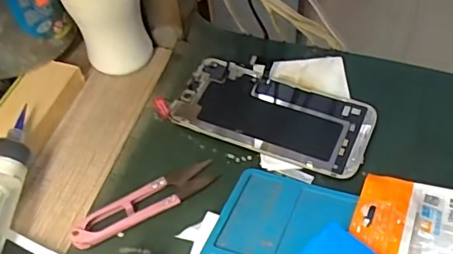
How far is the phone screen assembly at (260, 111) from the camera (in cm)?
38.2
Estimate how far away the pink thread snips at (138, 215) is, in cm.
33.3
